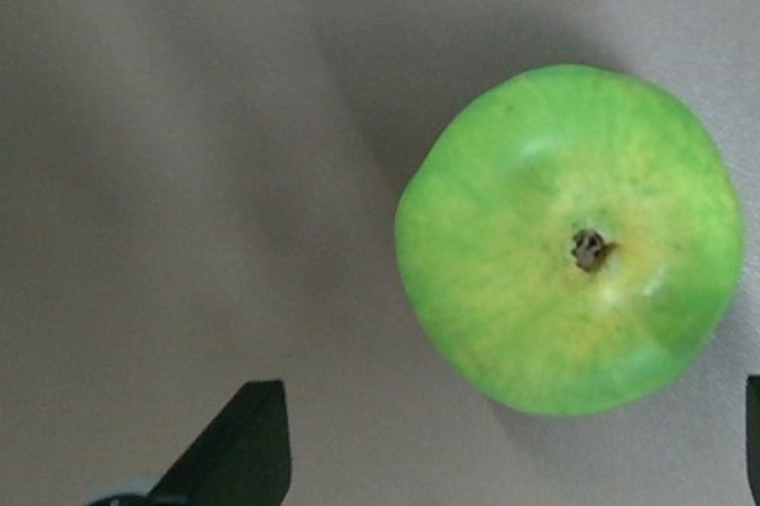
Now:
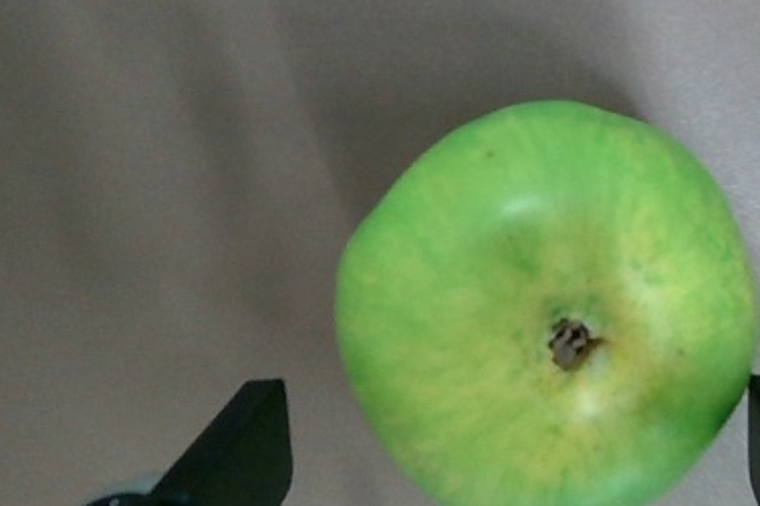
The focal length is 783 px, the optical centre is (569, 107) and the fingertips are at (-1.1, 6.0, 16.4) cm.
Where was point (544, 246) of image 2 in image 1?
[560, 173]
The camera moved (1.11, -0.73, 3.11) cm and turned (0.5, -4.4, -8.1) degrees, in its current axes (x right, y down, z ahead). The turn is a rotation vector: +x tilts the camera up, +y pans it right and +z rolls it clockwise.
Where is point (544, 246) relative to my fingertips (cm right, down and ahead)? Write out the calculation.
In image 1: (560, 173)
Lens distortion: small
Corrected for the turn = (560, 173) rotated by (-0.5, 4.4, 8.1) degrees = (610, 182)
Parallax in x = 610 - 544 = 66 px
Pixels from centre = 610 - 569 = 41 px
Depth = (focal length * move right - pixels from centre * move ahead) / parallax = (783 * 1.11 - 41 * 3.11) / 66 = (869.13 - 127.51) / 66 = 741.62 / 66 = 11.2 cm
Right of the camera = (x - centre x) * depth / focal length = (544 - 569) * 11.2 / 783 = -0.4 cm
Down from the camera = (y - centre y) * depth / focal length = (246 - 107) * 11.2 / 783 = 2.0 cm
From the fingertips = (right, down, depth) - fingertips = (-0.4, 2.0, 11.2) - (-1.1, 6.0, 16.4) = (0.7, -4.0, -5.2) cm
Would the fingertips close on that exact spot? no
